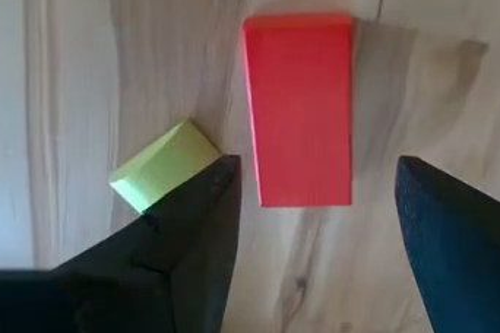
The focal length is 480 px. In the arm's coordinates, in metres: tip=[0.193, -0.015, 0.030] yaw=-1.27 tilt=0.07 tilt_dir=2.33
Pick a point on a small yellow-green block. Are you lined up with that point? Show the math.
Small yellow-green block: at (165, 165)
Where the gripper would land: (325, 123)
Error right in the picture ≈ -0.051 m
Error up in the picture ≈ -0.018 m
Picture right, in the arm's axes = (cos(yaw), sin(yaw)) = (cos(-1.27), sin(-1.27)) = (0.296, -0.955)
Picture up, in the arm's axes = (-sin(yaw), cos(yaw)) = (0.955, 0.296)
Move = error right × picture right + error up × picture up = -0.051 × (0.296, -0.955) + (-0.018) × (0.955, 0.296) = (-0.032, 0.043) m
Target = tip + move = (0.193, -0.015) + (-0.032, 0.043) = (0.161, 0.028) m
Length of the move = √((-0.032)² + 0.043²) = 0.054 m
Lined up (within 0.02 m)? 0.054 ≥ 0.02, so no
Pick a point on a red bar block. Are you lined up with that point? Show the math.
Red bar block: at (298, 108)
Where the gripper would land: (325, 123)
Error right in the picture ≈ -0.007 m
Error up in the picture ≈ 0.004 m
Picture right, in the arm's axes = (cos(yaw), sin(yaw)) = (cos(-1.27), sin(-1.27)) = (0.296, -0.955)
Picture up, in the arm's axes = (-sin(yaw), cos(yaw)) = (0.955, 0.296)
Move = error right × picture right + error up × picture up = -0.007 × (0.296, -0.955) + 0.004 × (0.955, 0.296) = (0.002, 0.008) m
Target = tip + move = (0.193, -0.015) + (0.002, 0.008) = (0.195, -0.007) m
Length of the move = √(0.002² + 0.008²) = 0.008 m
Lined up (within 0.02 m)? 0.008 < 0.02, so yes
